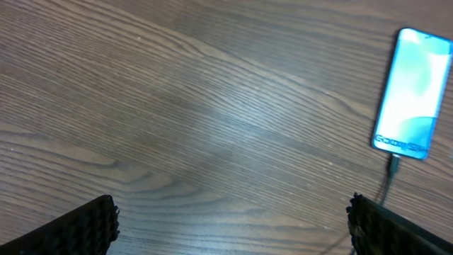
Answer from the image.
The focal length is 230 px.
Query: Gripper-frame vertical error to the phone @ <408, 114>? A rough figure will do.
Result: down by 4 centimeters
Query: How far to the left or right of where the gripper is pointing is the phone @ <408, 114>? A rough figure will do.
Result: right by 23 centimeters
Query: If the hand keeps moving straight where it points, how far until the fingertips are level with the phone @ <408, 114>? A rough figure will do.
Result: roughly 20 centimeters
